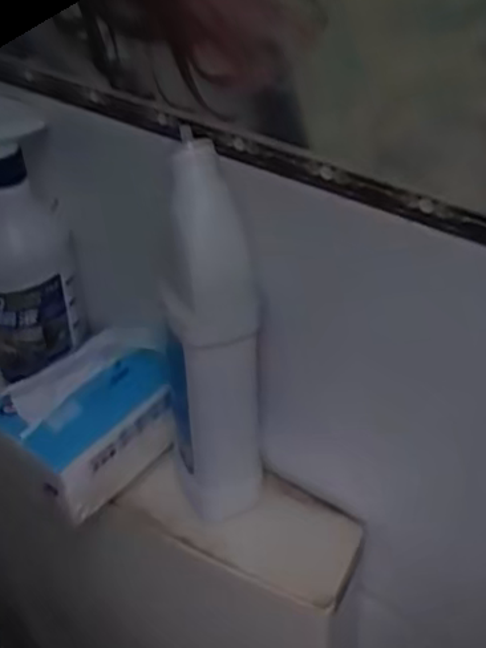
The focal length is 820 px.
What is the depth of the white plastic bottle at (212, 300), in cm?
47.6
